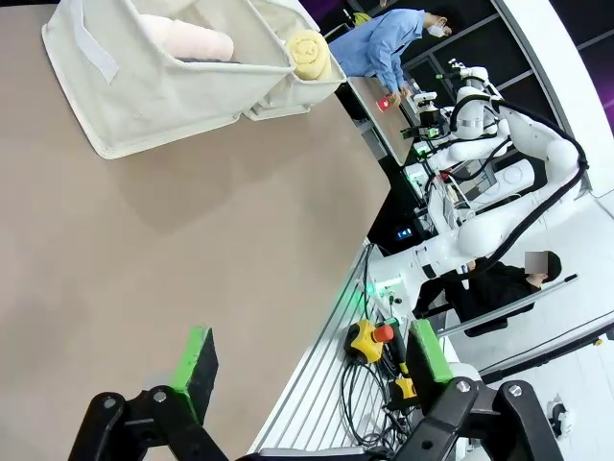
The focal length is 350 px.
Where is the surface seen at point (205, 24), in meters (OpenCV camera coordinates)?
(-0.165, -0.345, 0.481)

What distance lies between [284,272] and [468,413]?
0.398 meters

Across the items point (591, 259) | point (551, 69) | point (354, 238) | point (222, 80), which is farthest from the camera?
point (551, 69)

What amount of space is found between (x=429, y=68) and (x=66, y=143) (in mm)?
4171

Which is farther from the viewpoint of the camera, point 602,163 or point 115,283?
point 602,163

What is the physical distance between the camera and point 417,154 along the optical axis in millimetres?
2199

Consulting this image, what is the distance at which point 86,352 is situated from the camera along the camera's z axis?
229mm

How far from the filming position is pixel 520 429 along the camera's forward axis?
79mm

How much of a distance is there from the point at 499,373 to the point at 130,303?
659 millimetres

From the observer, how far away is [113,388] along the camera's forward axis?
0.234 metres

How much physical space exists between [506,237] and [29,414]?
3.097 ft

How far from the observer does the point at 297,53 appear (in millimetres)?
520

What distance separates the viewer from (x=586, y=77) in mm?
2730

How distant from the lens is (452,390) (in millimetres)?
98

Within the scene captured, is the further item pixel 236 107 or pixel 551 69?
pixel 551 69

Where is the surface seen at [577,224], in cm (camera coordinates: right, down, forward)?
(311.7, -13.3, 316.6)

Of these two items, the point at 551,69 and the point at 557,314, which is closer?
the point at 557,314

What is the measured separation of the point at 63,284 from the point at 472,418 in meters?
0.291

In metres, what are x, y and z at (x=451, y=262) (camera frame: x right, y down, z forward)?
(0.402, 0.075, 0.912)

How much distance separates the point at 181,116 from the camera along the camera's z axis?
342 mm

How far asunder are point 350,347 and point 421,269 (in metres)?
0.324

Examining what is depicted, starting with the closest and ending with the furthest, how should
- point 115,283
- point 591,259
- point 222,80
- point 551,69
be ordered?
1. point 115,283
2. point 222,80
3. point 591,259
4. point 551,69

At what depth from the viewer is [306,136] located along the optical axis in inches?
28.68
